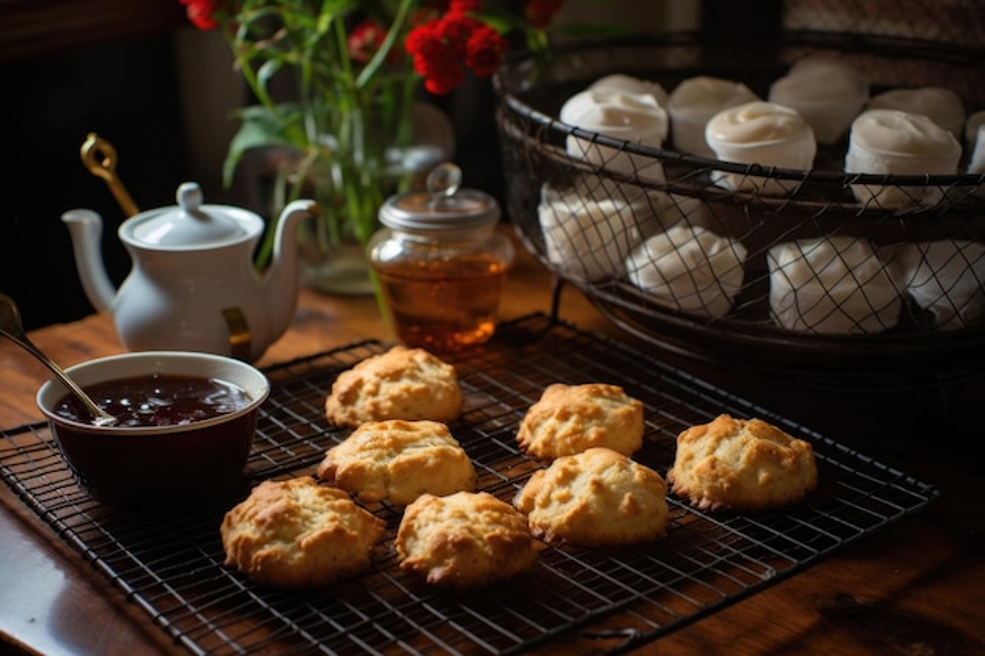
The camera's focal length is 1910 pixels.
- What distance is the golden brown scone near (x=299, y=535) from the camera at?
A. 34.7 inches
B. 21.6 inches
- A
- Of the glass jar lid near (x=441, y=205) and the dark jam in bowl, which is a longer way from the camera?
A. the dark jam in bowl
B. the glass jar lid
- B
- Estimate the true distance between the white teapot near (x=194, y=277) and the teapot lid near (x=192, y=224).
- 1.2 inches
- How far is the teapot lid near (x=192, y=224) from where the picture was taken?
A. 124.3 inches
B. 72.4 inches
C. 42.2 inches
D. 213.2 inches
- C
- How far would I have to move to get from the dark jam in bowl near (x=158, y=400) to the golden brown scone near (x=299, y=535) in a straight line?
A. 5.0 inches
B. 3.5 inches
- A
- How far into the scene is the glass jar, counting from the camera?
A. 44.0 inches
B. 28.6 inches
- A
- If I'm looking through this camera, how far away is the spot at pixel (x=804, y=334)?
A. 81.3 inches
B. 38.7 inches
- B
